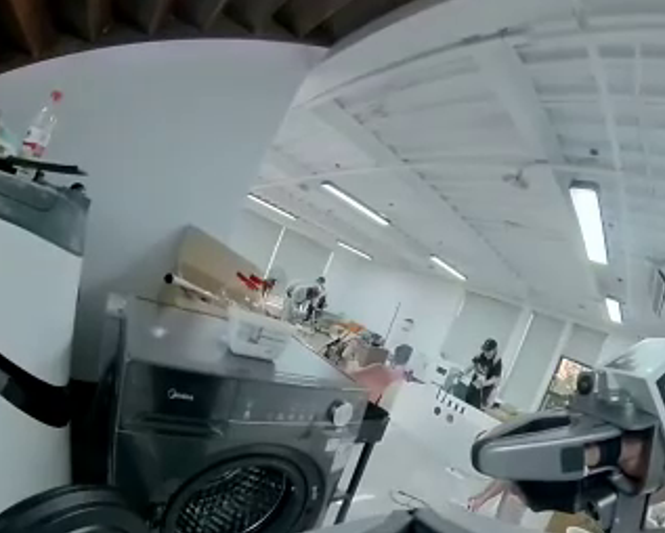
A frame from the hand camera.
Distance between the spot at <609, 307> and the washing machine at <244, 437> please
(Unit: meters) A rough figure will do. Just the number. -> 4.5
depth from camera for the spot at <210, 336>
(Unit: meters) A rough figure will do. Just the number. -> 0.8
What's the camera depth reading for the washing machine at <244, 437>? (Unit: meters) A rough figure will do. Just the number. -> 0.6
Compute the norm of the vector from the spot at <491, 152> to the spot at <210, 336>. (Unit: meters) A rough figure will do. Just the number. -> 2.5
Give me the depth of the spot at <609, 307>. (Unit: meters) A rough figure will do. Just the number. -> 3.1
